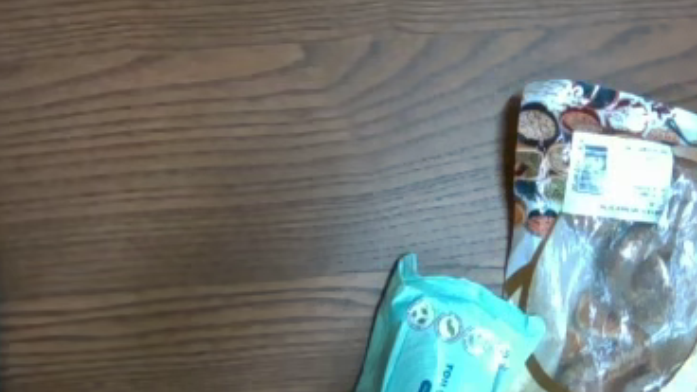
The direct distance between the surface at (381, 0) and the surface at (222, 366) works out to 208 mm.
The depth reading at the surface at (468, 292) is 295 mm.
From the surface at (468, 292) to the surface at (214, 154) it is 148 mm.
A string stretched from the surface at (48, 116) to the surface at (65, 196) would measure 43 mm.
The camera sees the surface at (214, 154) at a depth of 325 mm.
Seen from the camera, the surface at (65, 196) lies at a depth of 323 mm.
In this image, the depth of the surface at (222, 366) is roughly 311 mm.
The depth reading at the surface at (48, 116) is 328 mm.
